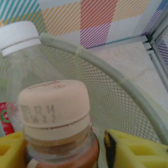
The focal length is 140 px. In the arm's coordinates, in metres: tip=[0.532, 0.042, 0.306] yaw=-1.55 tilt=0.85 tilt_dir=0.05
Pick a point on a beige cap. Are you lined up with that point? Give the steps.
Beige cap: pixel (54, 105)
Spot straight below the gripper: (69, 136)
Gap right in the image ≈ -0.004 m
Gap up in the image ≈ 0.011 m
Image right, in the arm's axes = (cos(yaw), sin(yaw)) = (cos(-1.55), sin(-1.55)) = (0.021, -1.000)
Image up, in the arm's axes = (-sin(yaw), cos(yaw)) = (1.000, 0.021)
Move = gap right × image right + gap up × image up = -0.004 × (0.021, -1.000) + 0.011 × (1.000, 0.021) = (0.011, 0.004) m
New position = tip + move = (0.532, 0.042) + (0.011, 0.004) = (0.543, 0.046) m
Length of the move = √(0.011² + 0.004²) = 0.012 m
Lined up (within 0.02 m)? 0.012 < 0.02, so yes
